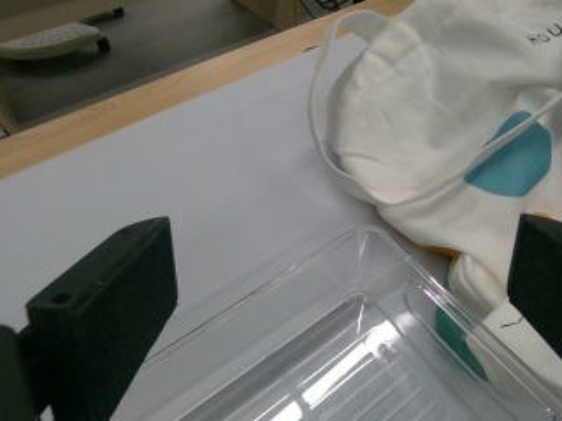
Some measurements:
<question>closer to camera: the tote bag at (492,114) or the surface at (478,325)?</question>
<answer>The surface at (478,325) is closest.</answer>
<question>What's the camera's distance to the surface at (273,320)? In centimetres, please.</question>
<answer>25 centimetres.</answer>
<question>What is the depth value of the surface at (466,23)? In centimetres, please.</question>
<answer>Estimated at 28 centimetres.</answer>
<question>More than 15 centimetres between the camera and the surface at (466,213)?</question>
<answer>yes</answer>
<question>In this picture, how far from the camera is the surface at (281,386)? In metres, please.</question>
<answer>It's about 0.22 metres away.</answer>
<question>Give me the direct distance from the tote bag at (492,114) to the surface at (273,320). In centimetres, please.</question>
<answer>Around 21 centimetres.</answer>
